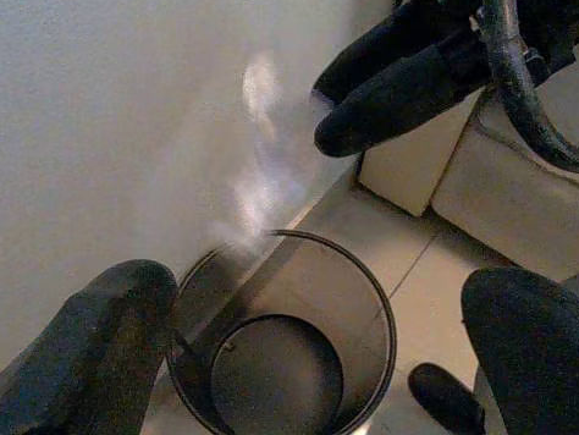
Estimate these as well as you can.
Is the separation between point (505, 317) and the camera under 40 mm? No.
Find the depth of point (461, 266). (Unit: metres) About 0.880 m.
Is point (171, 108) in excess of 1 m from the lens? No.
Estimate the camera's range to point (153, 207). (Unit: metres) It's 0.454 m away.
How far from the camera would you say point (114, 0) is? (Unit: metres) 0.295 m, roughly.
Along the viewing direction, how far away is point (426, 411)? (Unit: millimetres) 751 mm from the camera.
